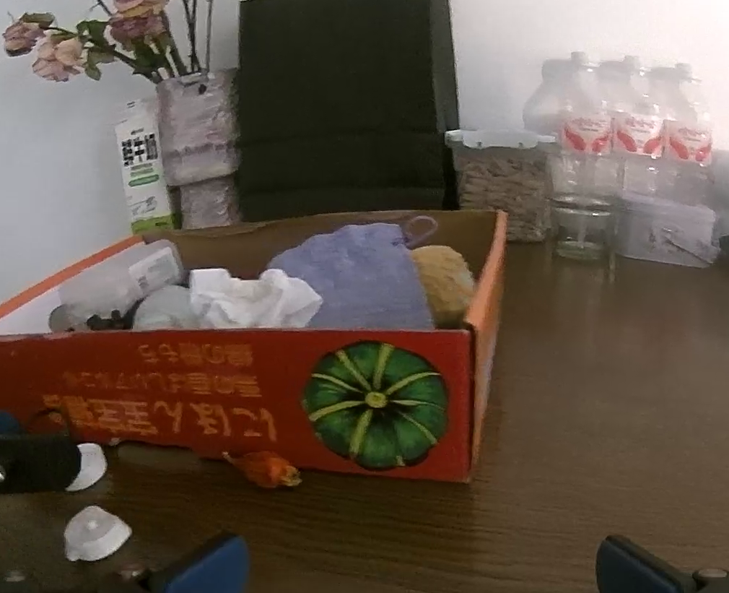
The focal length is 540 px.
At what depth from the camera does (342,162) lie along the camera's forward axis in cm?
62.2

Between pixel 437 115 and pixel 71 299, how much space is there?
40.4cm

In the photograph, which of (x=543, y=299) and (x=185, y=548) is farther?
(x=543, y=299)

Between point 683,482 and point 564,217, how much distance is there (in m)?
0.375

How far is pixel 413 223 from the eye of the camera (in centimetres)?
41.2

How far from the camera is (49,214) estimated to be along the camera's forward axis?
0.975m

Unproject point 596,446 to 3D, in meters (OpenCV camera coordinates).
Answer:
(0.110, 0.069, 0.230)

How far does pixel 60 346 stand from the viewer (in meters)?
0.248

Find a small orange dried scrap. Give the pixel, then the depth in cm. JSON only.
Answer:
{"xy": [271, 468], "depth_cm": 22.3}

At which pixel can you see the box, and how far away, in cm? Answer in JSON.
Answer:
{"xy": [192, 396], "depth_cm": 23.4}

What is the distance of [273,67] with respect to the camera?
61.6cm

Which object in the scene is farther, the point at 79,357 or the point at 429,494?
the point at 79,357

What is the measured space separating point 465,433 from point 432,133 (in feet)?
1.431

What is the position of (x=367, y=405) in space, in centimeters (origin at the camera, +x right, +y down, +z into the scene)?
(0.1, 4.3, 21.0)

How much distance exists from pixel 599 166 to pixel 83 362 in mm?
545

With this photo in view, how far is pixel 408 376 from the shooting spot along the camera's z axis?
0.201 meters

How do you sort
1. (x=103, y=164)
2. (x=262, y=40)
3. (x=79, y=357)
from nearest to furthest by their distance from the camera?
1. (x=79, y=357)
2. (x=262, y=40)
3. (x=103, y=164)

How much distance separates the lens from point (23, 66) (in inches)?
34.57

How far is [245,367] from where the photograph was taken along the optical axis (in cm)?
21.9
